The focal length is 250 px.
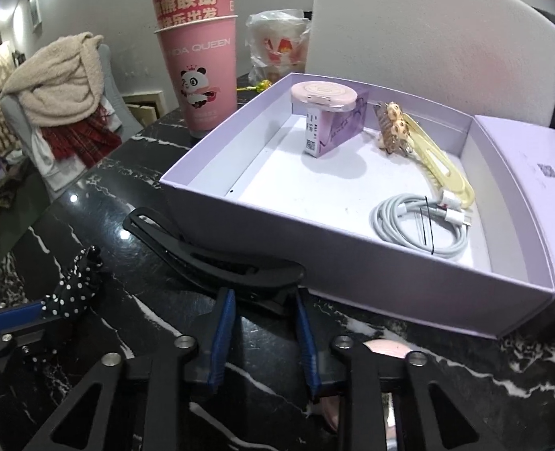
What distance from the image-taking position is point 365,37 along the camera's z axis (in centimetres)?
22.5

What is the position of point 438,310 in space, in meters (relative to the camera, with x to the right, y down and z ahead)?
(0.083, 0.043, 0.102)

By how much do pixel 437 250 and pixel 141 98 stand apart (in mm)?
1033

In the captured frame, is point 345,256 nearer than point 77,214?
Yes

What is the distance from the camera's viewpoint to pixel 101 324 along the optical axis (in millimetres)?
116

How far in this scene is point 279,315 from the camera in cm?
12.5

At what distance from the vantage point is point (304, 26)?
27.0 cm

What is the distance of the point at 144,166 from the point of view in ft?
0.747

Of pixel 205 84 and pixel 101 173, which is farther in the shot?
pixel 101 173

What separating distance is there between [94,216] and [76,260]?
0.251 ft

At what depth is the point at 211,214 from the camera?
0.378 ft

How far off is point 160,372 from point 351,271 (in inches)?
3.38

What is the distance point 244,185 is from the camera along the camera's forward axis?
0.626 feet

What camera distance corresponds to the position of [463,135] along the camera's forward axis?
0.207 meters

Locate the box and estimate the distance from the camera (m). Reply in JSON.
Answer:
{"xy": [310, 244], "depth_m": 0.103}

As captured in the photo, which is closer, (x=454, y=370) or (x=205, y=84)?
(x=454, y=370)

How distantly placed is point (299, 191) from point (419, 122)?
0.171m

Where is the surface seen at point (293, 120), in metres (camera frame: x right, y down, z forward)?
(0.019, -0.120, 0.267)
